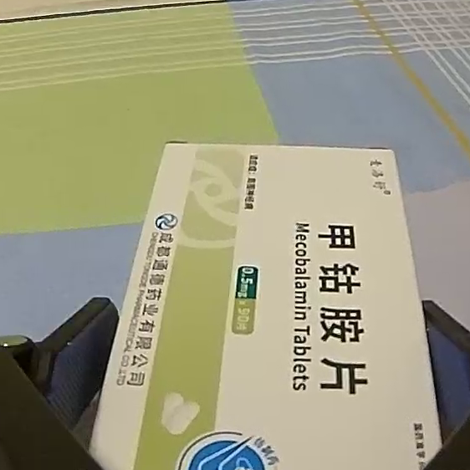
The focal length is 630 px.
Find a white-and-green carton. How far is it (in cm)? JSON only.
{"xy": [268, 348], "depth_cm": 12.9}
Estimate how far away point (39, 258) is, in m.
0.19
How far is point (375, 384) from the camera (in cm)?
12.2
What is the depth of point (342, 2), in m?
0.33
